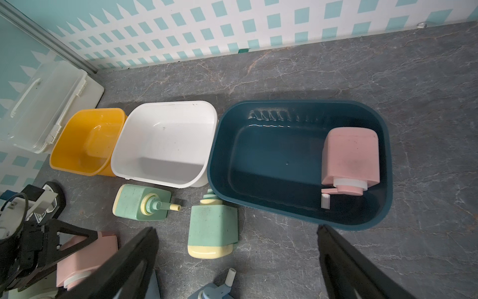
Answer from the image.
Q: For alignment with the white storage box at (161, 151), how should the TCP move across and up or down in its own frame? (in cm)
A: left: 18.6 cm and down: 11.1 cm
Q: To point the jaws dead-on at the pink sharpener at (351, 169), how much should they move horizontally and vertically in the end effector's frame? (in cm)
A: right: 13.6 cm and down: 2.5 cm
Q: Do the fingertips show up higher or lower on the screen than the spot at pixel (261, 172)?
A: lower
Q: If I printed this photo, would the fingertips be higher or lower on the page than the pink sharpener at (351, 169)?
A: lower
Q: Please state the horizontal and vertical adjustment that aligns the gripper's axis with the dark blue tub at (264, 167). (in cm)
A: right: 5.3 cm and down: 8.9 cm
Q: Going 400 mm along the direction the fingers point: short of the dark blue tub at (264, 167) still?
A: no
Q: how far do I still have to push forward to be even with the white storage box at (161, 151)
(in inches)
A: 11.9 in
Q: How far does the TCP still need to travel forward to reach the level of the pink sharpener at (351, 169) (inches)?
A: 4.1 in
